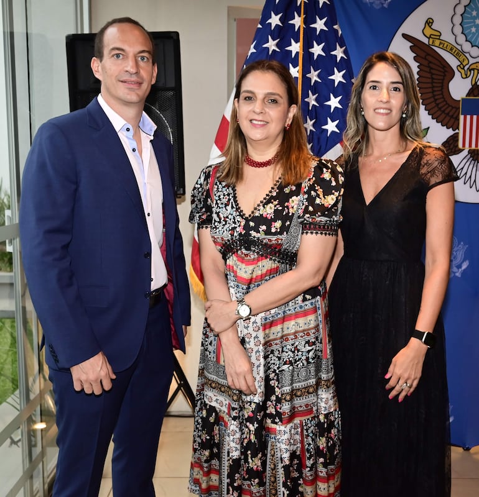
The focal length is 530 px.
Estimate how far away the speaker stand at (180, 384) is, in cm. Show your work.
Edge pixels: (174, 354), (167, 414)
Actual span ~ 37.7 cm
Span in pixels = sqrt((174 - 167)**2 + (414 - 354)**2) = 60 px
Depth = focal length * actual span / span in pixels = 530 * 37.7 / 60 = 333.0 cm
